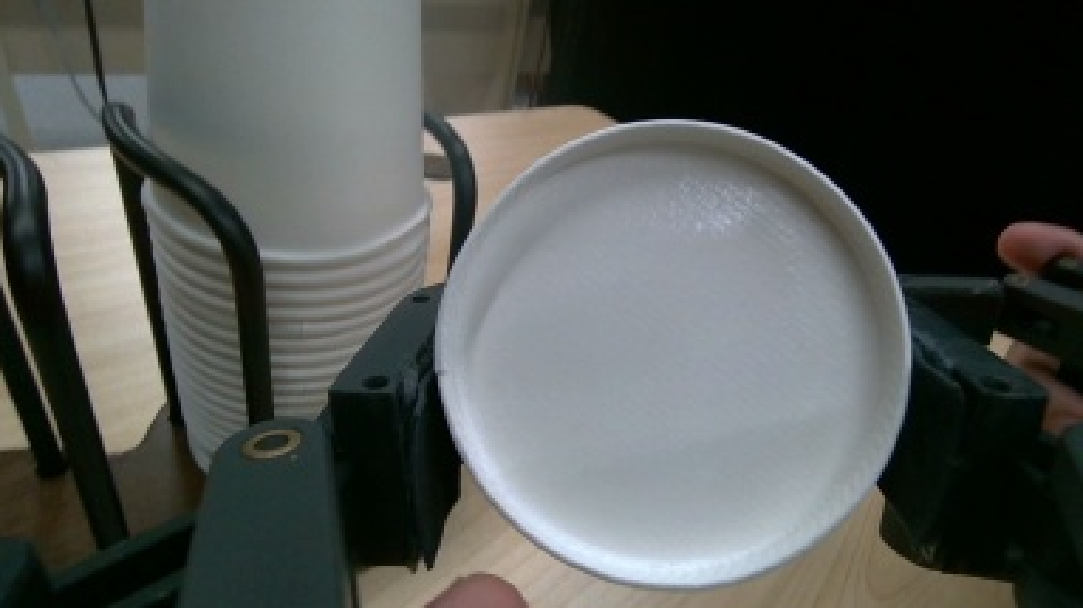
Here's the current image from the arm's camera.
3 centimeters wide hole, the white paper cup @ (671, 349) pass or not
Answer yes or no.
no
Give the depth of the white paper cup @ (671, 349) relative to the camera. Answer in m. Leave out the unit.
0.083
